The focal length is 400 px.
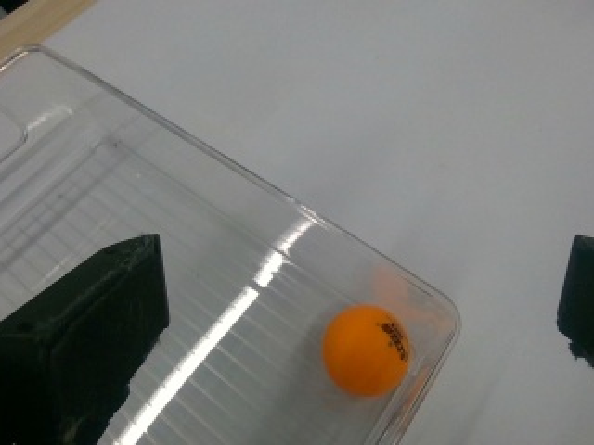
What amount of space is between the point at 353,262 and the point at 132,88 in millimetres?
226

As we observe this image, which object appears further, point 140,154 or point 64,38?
point 64,38

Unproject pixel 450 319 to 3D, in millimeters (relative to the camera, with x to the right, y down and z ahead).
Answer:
(54, 34, 138)

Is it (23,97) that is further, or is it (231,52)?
(231,52)

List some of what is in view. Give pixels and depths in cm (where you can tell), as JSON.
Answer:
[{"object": "clear tray", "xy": [212, 167]}, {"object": "orange ball", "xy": [364, 351], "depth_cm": 17.5}]

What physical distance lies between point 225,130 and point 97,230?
0.351 ft

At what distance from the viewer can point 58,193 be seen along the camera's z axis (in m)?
0.282

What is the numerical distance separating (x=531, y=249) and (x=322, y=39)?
22.3 centimetres

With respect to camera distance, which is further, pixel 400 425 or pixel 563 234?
pixel 563 234

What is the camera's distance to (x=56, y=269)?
0.256 meters

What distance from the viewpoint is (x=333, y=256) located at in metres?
0.236

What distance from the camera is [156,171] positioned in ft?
0.919

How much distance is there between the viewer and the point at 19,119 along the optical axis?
258 mm

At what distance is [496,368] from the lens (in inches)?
7.74

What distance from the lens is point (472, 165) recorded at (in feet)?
0.823

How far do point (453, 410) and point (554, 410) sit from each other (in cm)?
4.8

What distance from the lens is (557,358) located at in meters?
0.194

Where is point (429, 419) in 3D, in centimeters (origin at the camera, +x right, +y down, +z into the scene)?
(6.5, 9.6, 19.1)
